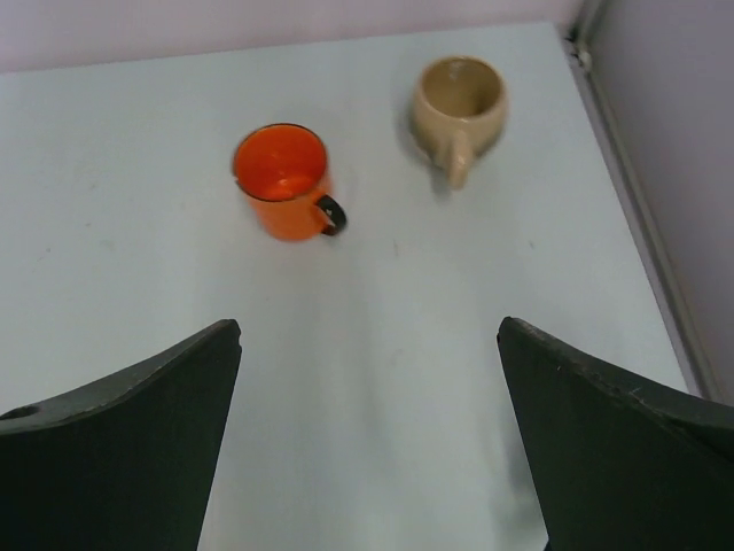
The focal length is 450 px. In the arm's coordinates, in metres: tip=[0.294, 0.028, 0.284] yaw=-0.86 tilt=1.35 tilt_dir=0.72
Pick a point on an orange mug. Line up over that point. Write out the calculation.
Orange mug: at (282, 181)
Going straight down, the gripper lands at: (390, 433)
Offset right in the picture ≈ -0.109 m
Offset up in the picture ≈ 0.254 m
Picture right, in the arm's axes = (cos(yaw), sin(yaw)) = (cos(-0.86), sin(-0.86)) = (0.652, -0.758)
Picture up, in the arm's axes = (-sin(yaw), cos(yaw)) = (0.758, 0.652)
Move = offset right × picture right + offset up × picture up = -0.109 × (0.652, -0.758) + 0.254 × (0.758, 0.652) = (0.121, 0.248) m
New position = tip + move = (0.294, 0.028) + (0.121, 0.248) = (0.415, 0.276) m
Length of the move = √(0.121² + 0.248²) = 0.276 m
Lined up to begin with (within 0.02 m)? 0.276 ≥ 0.02, so no
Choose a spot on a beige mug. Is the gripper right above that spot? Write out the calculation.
Beige mug: at (460, 106)
Going straight down, the gripper lands at: (390, 433)
Offset right in the picture ≈ 0.083 m
Offset up in the picture ≈ 0.330 m
Picture right, in the arm's axes = (cos(yaw), sin(yaw)) = (cos(-0.86), sin(-0.86)) = (0.652, -0.758)
Picture up, in the arm's axes = (-sin(yaw), cos(yaw)) = (0.758, 0.652)
Move = offset right × picture right + offset up × picture up = 0.083 × (0.652, -0.758) + 0.330 × (0.758, 0.652) = (0.304, 0.152) m
New position = tip + move = (0.294, 0.028) + (0.304, 0.152) = (0.598, 0.180) m
Length of the move = √(0.304² + 0.152²) = 0.340 m
Lined up (within 0.02 m)? 0.340 ≥ 0.02, so no
